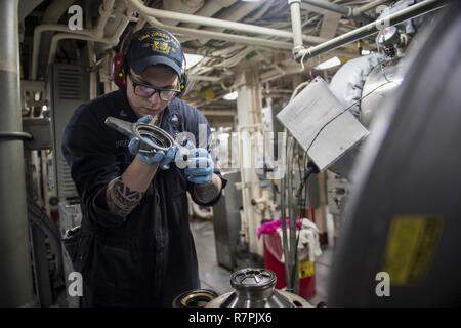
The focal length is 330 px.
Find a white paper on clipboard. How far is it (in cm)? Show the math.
Pixel: (322, 124)
Endpoints: (298, 94), (344, 152)
Span in the image = sqrt((344 - 298)^2 + (152 - 94)^2) = 74 px
True span: about 25.7 cm
Depth = focal length * true span / span in the image = 330 * 25.7 / 74 = 114.6 cm
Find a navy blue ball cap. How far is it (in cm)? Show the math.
Pixel: (155, 50)
Endpoints: (128, 48), (181, 52)
Span in the image = sqrt((181 - 128)^2 + (52 - 48)^2) = 53 px
True span: about 15.9 cm
Depth = focal length * true span / span in the image = 330 * 15.9 / 53 = 99.0 cm
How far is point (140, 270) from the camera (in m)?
1.056
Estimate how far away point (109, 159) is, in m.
1.008
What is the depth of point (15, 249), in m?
0.768
